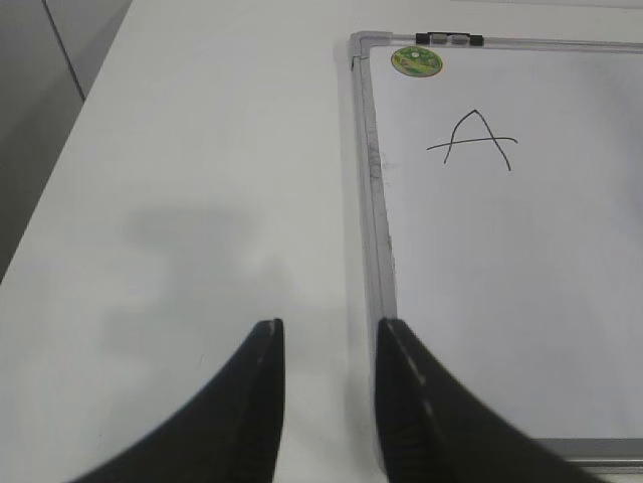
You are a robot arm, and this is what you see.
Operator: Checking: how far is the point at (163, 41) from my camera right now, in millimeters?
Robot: Approximately 579 millimeters.
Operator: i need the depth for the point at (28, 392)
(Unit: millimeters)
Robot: The camera is 324 millimeters from the point at (28, 392).
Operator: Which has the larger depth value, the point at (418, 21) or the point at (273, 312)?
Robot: the point at (418, 21)
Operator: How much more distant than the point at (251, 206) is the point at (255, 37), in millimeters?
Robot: Around 160 millimeters, I think.
